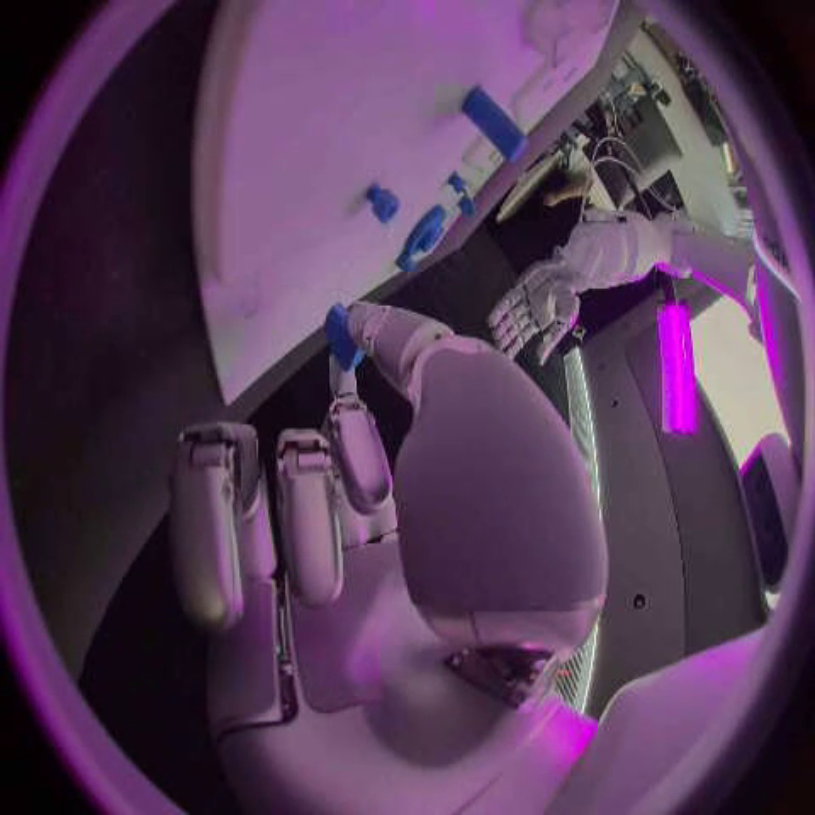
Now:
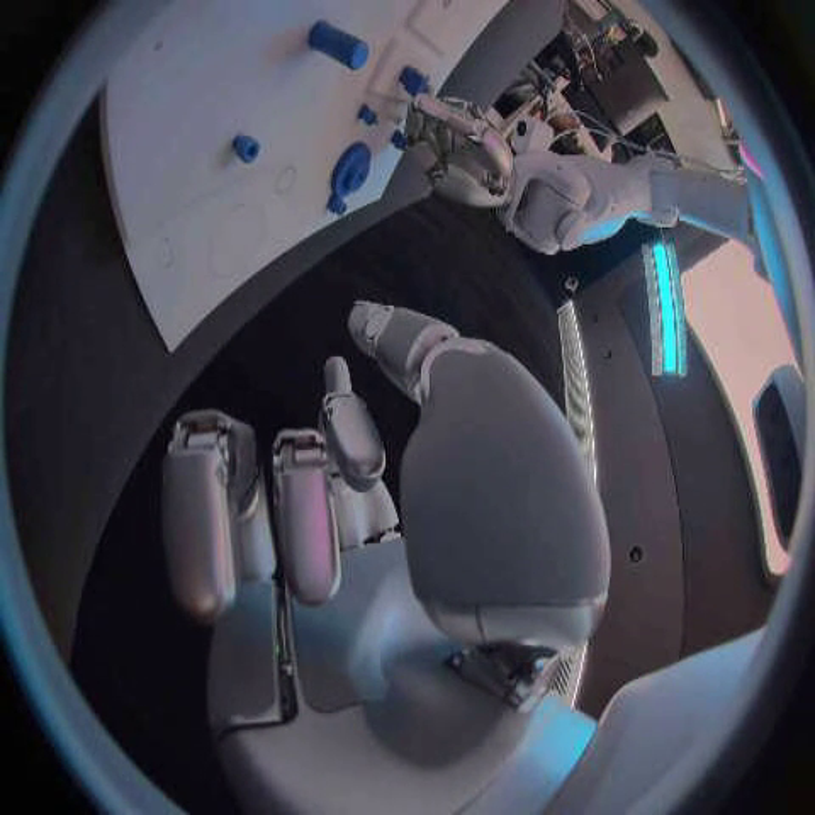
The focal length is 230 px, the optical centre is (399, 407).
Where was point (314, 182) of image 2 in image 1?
[396, 239]
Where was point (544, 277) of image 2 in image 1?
hidden
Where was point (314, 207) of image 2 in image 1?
[386, 263]
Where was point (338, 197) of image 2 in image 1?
[409, 255]
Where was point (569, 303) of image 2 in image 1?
[576, 350]
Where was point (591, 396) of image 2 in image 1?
[596, 442]
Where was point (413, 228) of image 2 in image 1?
[434, 273]
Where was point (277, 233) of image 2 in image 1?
[352, 287]
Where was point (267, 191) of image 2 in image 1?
[362, 244]
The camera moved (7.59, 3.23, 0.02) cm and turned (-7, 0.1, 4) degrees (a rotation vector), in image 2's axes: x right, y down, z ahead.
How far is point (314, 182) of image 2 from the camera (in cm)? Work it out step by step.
Same point in image 1: (396, 239)
Lens distortion: too large to triangulate
Depth ≈ 18.8 cm
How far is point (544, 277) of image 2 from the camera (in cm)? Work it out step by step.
Same point in image 1: hidden, so can't triangulate
Depth ≈ 227.0 cm
